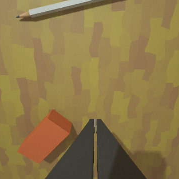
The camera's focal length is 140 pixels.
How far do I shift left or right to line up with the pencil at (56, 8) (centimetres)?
left 4.6 cm
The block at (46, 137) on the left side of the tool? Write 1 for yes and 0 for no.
1
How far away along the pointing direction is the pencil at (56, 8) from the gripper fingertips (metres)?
0.036 m
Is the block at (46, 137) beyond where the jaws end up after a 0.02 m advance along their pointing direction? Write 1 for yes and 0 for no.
1
